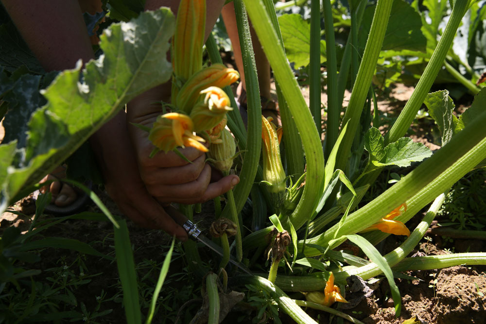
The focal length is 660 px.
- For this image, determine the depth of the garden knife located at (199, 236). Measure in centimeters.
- About 101.3cm.
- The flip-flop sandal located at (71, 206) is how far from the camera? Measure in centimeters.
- The flip-flop sandal located at (71, 206) sits about 133.5cm away.
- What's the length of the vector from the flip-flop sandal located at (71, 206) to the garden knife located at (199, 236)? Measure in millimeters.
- Close to 429mm.
